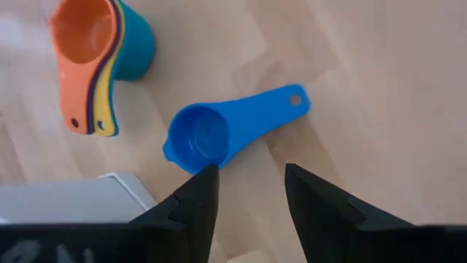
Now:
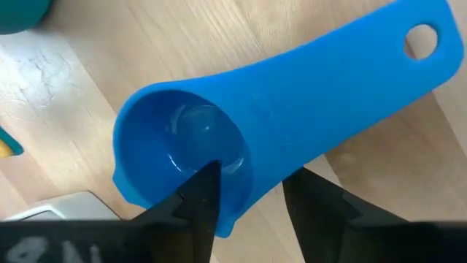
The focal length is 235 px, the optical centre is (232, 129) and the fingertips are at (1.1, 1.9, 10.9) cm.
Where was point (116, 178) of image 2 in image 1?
[165, 146]
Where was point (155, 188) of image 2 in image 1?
[184, 157]
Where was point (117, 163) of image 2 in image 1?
[169, 138]
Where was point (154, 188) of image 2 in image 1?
[183, 157]
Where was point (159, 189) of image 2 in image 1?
[186, 157]
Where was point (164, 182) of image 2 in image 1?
[189, 156]
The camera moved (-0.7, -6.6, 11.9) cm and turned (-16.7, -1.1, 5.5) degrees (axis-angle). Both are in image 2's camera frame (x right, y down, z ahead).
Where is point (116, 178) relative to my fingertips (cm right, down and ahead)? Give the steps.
Match in image 1: (165, 146)
Lens distortion: small
Corrected for the turn = (165, 146) rotated by (16.7, 1.1, -5.5) degrees = (167, 83)
Parallax in y = 83 - 178 = -95 px
Pixels from centre = 83 - 129 = -46 px
Depth = (focal length * move down - pixels from centre * move ahead) / parallax = (235 * (-6.6) - (-46) * 11.9) / (-95) = (-1551 - (-547.4)) / (-95) = -1003.6 / (-95) = 10.6 cm
Right of the camera = (x - centre x) * depth / focal length = (116 - 232) * 10.6 / 235 = -5.2 cm
Down from the camera = (y - centre y) * depth / focal length = (178 - 129) * 10.6 / 235 = 2.2 cm
From the fingertips = (right, down, depth) - fingertips = (-5.2, 2.2, 10.6) - (1.1, 1.9, 10.9) = (-6.3, 0.3, -0.3) cm
If I closed now, would that point be between the fingertips? no
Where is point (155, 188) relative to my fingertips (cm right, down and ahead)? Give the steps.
Match in image 1: (184, 157)
Lens distortion: small
Corrected for the turn = (184, 157) rotated by (16.7, 1.1, -5.5) degrees = (188, 92)
Parallax in y = 92 - 188 = -96 px
Pixels from centre = 92 - 129 = -37 px
Depth = (focal length * move down - pixels from centre * move ahead) / parallax = (235 * (-6.6) - (-37) * 11.9) / (-96) = (-1551 - (-440.3)) / (-96) = -1110.7 / (-96) = 11.6 cm
Right of the camera = (x - centre x) * depth / focal length = (155 - 232) * 11.6 / 235 = -3.8 cm
Down from the camera = (y - centre y) * depth / focal length = (188 - 129) * 11.6 / 235 = 2.9 cm
From the fingertips = (right, down, depth) - fingertips = (-3.8, 2.9, 11.6) - (1.1, 1.9, 10.9) = (-4.9, 1.0, 0.7) cm
If I closed now, would that point be between the fingertips? maybe
